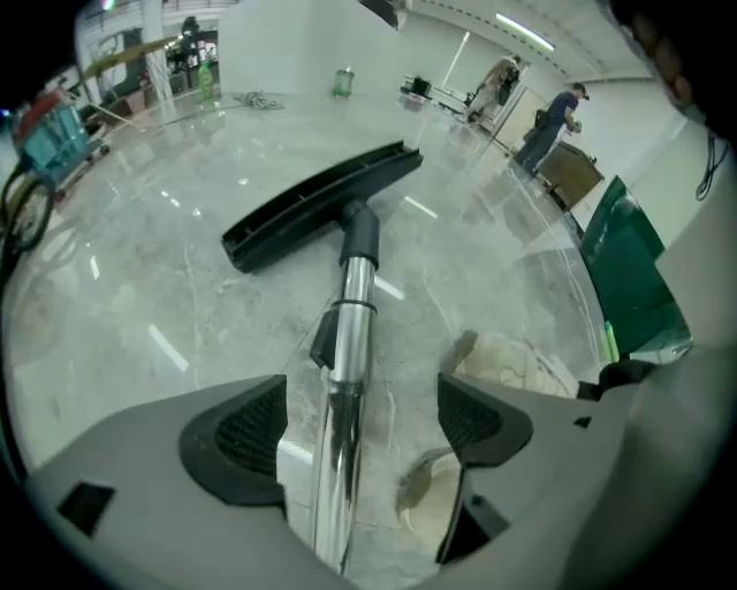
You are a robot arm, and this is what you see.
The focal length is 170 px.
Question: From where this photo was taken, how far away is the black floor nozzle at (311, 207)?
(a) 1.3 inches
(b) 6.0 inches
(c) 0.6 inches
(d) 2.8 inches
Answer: b

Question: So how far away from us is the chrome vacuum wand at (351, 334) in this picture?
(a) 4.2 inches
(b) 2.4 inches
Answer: a

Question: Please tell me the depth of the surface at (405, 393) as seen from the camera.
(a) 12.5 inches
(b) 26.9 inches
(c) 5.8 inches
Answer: c

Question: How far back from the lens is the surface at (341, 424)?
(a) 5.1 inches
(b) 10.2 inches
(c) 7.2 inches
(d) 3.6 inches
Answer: d

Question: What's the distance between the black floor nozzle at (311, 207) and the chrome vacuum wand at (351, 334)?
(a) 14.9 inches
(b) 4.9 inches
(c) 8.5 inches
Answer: b

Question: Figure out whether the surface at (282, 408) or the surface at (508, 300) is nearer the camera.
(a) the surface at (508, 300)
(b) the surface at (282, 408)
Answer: b

